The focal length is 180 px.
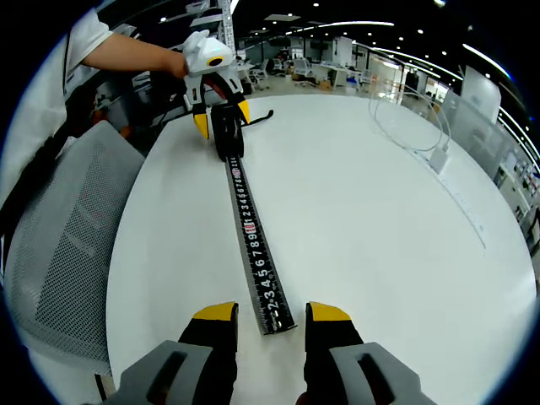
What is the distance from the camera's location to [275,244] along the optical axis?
181 millimetres

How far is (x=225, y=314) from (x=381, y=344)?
0.141 meters

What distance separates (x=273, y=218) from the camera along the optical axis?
20.2 cm

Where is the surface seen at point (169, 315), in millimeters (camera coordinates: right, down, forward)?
(-99, 97, 132)

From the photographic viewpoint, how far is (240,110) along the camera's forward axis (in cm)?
28.4

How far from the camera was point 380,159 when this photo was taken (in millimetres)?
274

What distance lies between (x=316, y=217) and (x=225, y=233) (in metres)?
0.104

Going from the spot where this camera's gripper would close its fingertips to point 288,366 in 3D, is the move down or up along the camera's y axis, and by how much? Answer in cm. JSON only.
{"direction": "down", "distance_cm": 6.1}

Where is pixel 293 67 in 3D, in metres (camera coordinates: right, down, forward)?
(0.560, -3.924, 3.572)

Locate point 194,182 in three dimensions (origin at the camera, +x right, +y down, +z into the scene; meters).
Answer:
(-0.118, -0.048, 0.251)

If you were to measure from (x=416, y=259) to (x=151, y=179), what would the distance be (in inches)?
16.79

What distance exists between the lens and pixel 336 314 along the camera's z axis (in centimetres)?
8.3

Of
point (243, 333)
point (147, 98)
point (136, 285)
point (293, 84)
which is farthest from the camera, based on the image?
point (293, 84)

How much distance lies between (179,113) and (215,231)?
1077mm

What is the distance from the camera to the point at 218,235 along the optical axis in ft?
0.622

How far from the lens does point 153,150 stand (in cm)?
35.4

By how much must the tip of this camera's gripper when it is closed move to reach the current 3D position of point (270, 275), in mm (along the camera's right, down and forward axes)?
(-6, -10, 22)

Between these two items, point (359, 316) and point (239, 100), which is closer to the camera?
point (359, 316)

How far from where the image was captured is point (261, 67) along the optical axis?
369.5 centimetres

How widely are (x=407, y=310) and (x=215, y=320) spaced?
6.95 inches

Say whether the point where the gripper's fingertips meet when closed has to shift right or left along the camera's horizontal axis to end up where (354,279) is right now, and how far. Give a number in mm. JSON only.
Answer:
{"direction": "right", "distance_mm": 76}

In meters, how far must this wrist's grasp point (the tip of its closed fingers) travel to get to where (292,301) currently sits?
0.027

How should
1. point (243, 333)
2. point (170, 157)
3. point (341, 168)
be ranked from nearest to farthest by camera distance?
point (243, 333) < point (341, 168) < point (170, 157)

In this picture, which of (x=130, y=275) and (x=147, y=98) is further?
(x=147, y=98)

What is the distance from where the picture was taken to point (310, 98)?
0.518 m

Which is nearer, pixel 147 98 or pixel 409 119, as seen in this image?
pixel 409 119

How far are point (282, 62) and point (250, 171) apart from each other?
5316 mm
